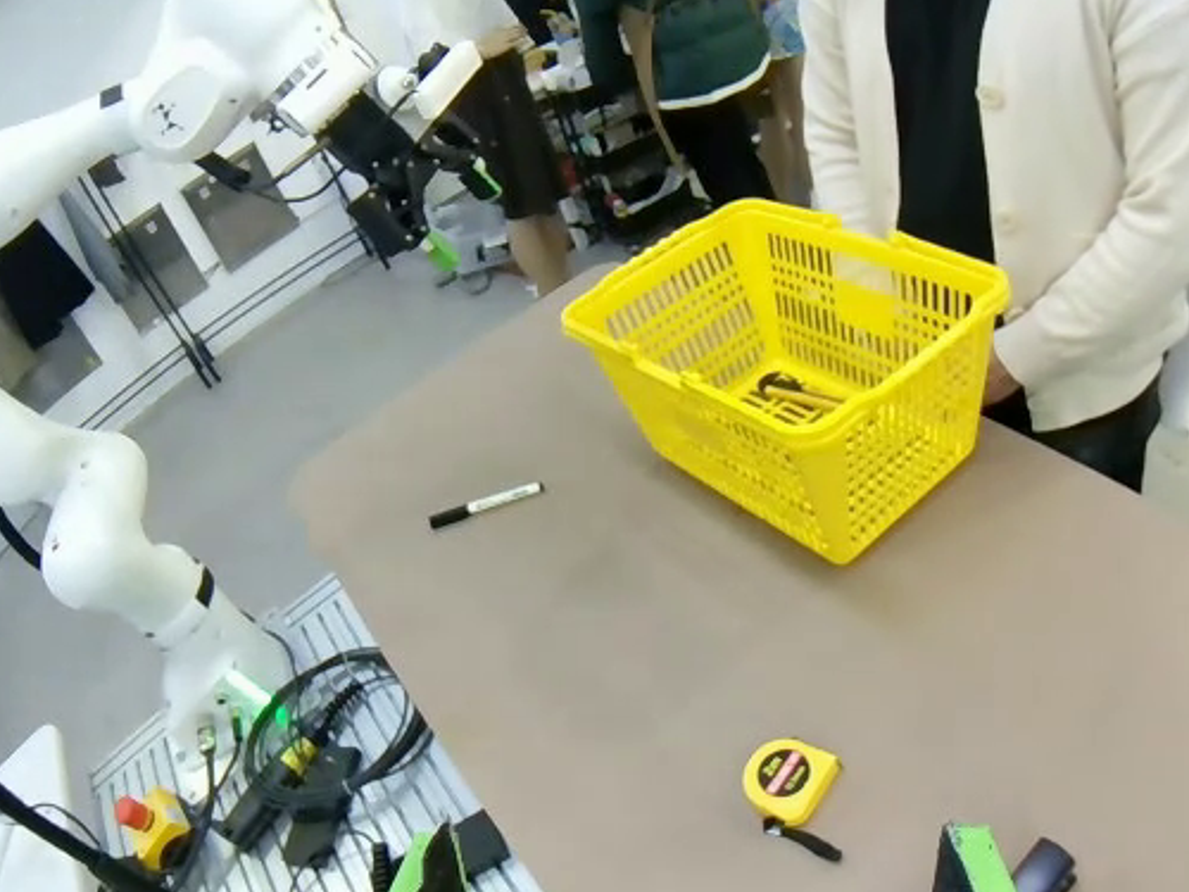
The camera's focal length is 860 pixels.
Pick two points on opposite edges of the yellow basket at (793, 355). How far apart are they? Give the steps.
Real size ≈ 27.7 cm
Opposite edges: (704, 482), (859, 236)
Size in the image = √((859 - 704)² + (482 - 236)²) = 291 px
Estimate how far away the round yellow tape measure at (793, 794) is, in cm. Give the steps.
Real size ≈ 7.3 cm
Opposite edges: (793, 740), (793, 840)
Size in the image = 840 - 740 = 100 px
Distance from the camera = focal length × real size / size in the image = 860 × 7.3 / 100 = 62.8 cm
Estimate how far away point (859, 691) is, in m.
0.66
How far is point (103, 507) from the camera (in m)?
0.79
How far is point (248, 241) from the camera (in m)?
3.77
